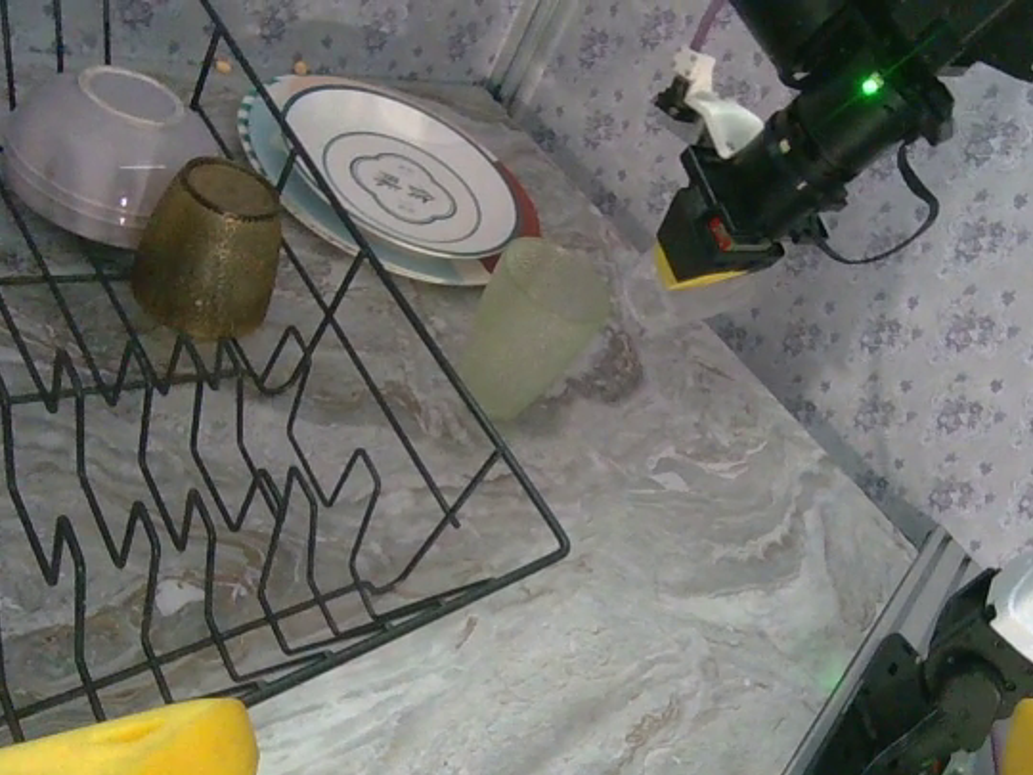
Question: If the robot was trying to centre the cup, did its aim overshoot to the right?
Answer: yes

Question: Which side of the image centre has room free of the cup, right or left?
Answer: right

